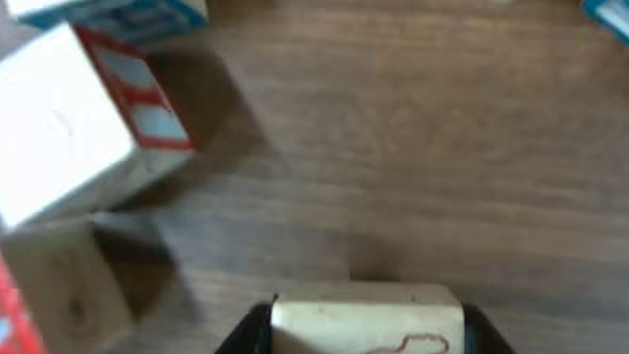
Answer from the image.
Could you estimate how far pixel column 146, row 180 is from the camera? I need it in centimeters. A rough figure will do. 13 centimeters.
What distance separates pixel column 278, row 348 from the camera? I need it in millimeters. 84 millimeters.
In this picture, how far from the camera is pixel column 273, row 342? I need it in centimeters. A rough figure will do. 9 centimeters.
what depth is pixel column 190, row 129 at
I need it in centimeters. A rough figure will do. 13 centimeters.
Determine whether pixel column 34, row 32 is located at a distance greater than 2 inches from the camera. Yes.
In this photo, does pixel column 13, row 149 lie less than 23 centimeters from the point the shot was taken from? Yes.
